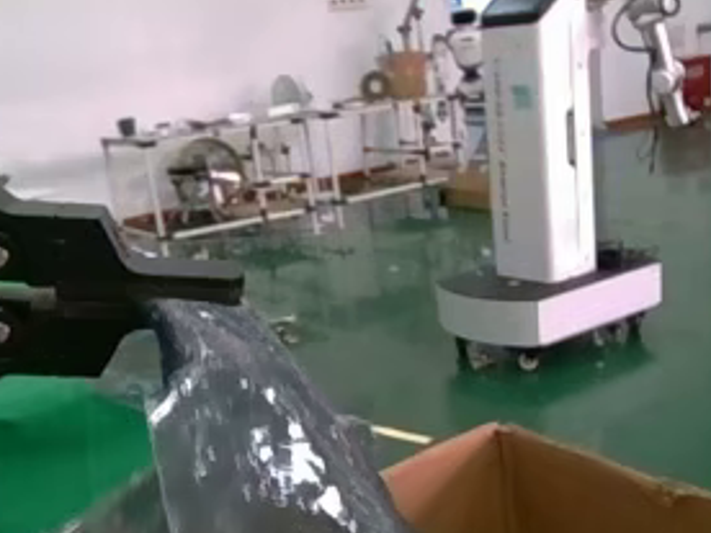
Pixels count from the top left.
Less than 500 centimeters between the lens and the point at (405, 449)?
Yes.

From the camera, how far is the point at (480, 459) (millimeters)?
Looking through the camera, the point at (480, 459) is about 585 millimeters away.

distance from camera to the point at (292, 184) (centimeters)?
The depth of the point at (292, 184) is 633 centimeters.

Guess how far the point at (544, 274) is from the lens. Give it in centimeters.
Seen from the camera, the point at (544, 274) lies at a depth of 328 centimeters.

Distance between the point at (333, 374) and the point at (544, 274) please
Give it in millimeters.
As the crow flies, the point at (333, 374) to the point at (544, 274) is 813 millimeters.

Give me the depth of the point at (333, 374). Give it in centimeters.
The distance from the camera to the point at (333, 374) is 353 centimeters.

